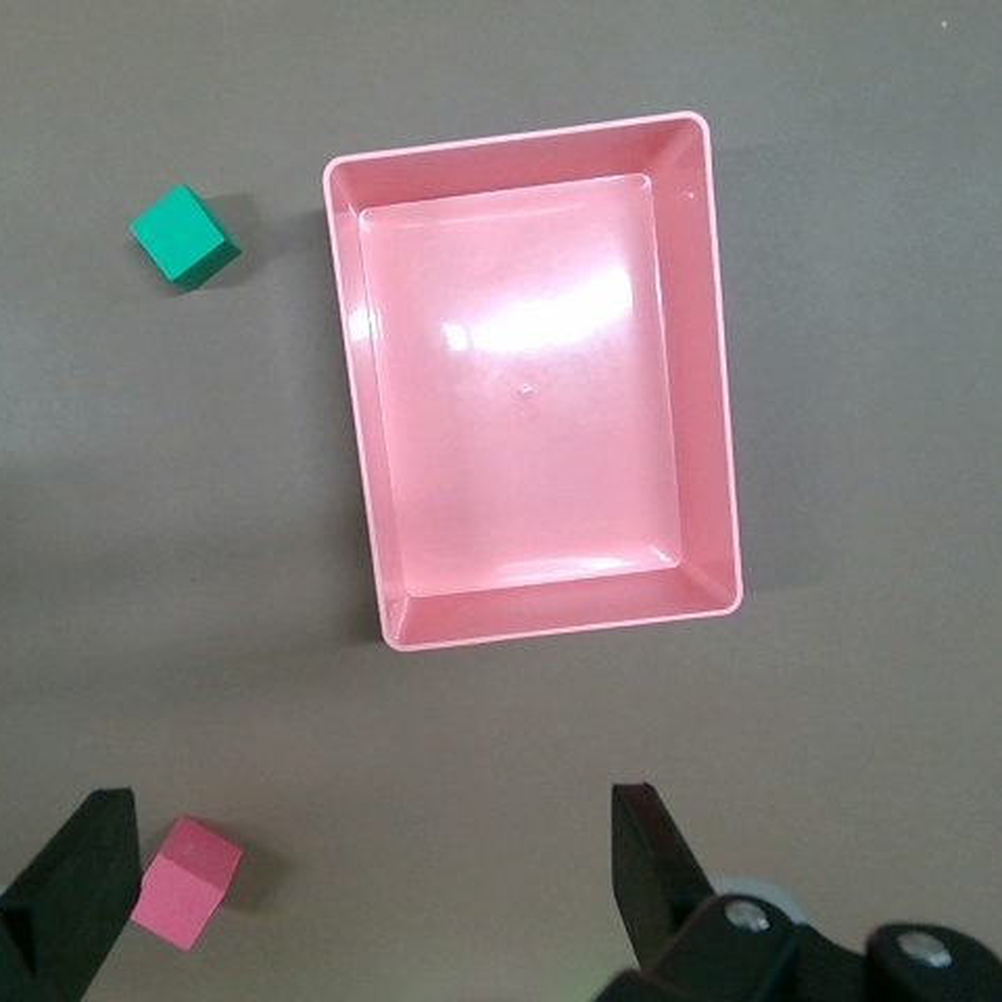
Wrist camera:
What's the grasp width for the green foam cube at pixel x=180, y=230?
5.1 centimeters
What is the depth value of the green foam cube at pixel x=180, y=230?
55.7 centimeters
